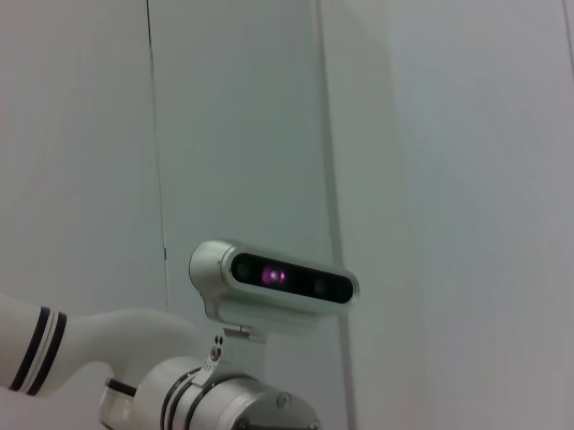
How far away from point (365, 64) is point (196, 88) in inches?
15.72

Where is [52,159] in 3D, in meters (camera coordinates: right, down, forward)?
(-0.477, -0.113, 1.329)

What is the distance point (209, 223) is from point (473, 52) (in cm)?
71.8

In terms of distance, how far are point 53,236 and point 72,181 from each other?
11.7 cm

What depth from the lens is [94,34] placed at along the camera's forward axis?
1358mm

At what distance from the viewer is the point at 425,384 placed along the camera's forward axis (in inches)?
40.30

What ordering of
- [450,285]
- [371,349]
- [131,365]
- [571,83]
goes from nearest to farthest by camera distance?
[131,365], [571,83], [450,285], [371,349]

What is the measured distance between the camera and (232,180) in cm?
138.2

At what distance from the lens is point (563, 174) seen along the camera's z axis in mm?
673

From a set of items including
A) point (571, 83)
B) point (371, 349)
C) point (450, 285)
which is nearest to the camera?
point (571, 83)

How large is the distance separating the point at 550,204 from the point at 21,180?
1.026 meters

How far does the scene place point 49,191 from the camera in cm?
132.5

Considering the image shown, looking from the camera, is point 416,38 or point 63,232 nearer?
point 416,38

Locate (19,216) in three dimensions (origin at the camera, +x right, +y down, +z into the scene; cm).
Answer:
(-53.6, 0.2, 131.4)

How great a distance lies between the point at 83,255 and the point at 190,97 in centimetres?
39.8

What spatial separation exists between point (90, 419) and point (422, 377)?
0.696m

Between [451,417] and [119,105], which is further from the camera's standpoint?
[119,105]

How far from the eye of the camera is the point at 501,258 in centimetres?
78.9

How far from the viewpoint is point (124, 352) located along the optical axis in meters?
0.458

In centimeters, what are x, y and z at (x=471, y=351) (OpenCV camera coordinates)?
(24.8, 18.4, 87.6)

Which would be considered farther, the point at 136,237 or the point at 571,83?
the point at 136,237

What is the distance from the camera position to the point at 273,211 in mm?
1390

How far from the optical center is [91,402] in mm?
1324
